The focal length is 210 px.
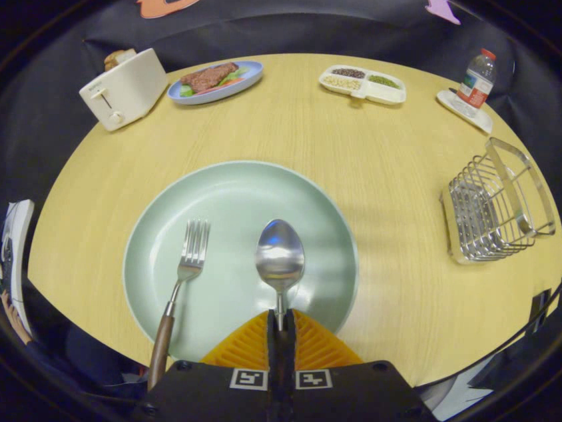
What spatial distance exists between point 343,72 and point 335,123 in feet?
0.709

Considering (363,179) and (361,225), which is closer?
(361,225)

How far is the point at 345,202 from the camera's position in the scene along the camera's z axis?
20.7 cm

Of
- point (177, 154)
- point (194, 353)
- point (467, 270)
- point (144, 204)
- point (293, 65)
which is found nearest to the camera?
point (194, 353)

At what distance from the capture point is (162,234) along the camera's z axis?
0.604ft

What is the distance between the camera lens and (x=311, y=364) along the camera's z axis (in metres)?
0.072

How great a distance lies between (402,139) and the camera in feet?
0.809

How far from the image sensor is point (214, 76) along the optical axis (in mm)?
343

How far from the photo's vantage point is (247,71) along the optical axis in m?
0.367

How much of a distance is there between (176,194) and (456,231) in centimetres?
27.6

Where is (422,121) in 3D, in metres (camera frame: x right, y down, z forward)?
(0.231, -0.175, 0.267)

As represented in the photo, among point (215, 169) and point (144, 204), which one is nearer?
point (215, 169)

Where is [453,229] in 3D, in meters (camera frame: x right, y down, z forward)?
(0.171, 0.019, 0.161)

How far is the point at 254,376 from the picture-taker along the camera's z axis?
57 millimetres

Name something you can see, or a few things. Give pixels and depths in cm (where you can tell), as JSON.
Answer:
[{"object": "pale green plate", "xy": [230, 189], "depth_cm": 20.5}, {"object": "wooden-handled fork", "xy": [186, 268], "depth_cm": 16.9}, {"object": "spoon", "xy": [280, 255]}, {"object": "table", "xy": [389, 162], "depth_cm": 22.8}, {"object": "wire cutlery holder", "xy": [493, 206]}]

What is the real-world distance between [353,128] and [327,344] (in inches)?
11.14

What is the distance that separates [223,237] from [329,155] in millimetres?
158

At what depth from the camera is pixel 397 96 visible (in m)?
0.290
